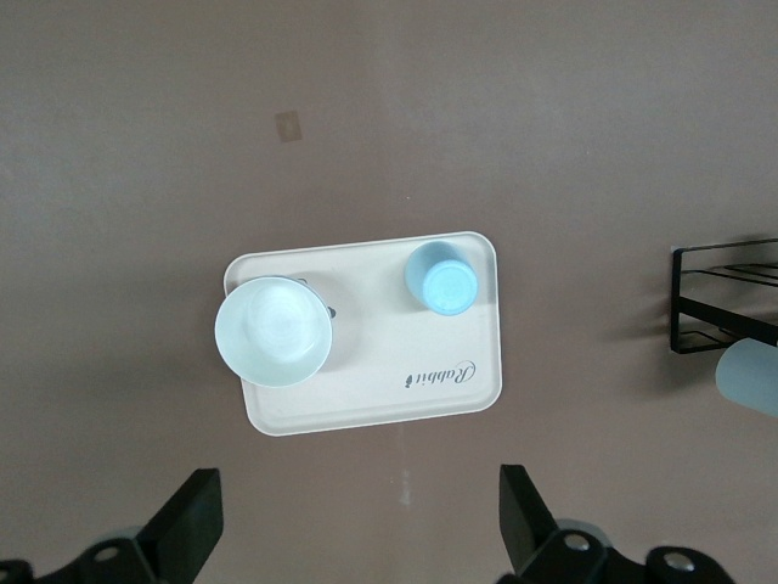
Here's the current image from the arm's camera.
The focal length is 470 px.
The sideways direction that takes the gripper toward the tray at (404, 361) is right.
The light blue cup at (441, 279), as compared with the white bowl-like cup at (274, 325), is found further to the right in the image.
